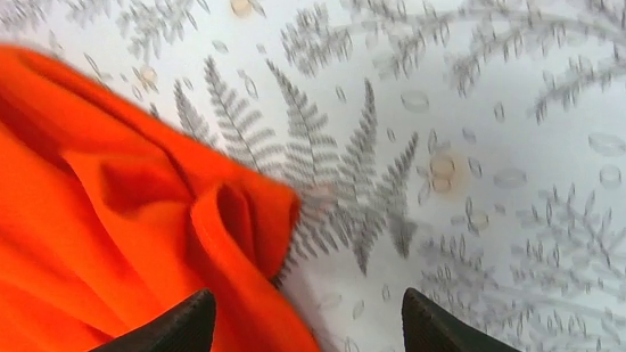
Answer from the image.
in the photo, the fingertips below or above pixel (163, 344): Above.
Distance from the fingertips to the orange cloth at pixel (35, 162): 15.4 cm.
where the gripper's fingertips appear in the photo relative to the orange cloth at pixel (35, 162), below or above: Below.
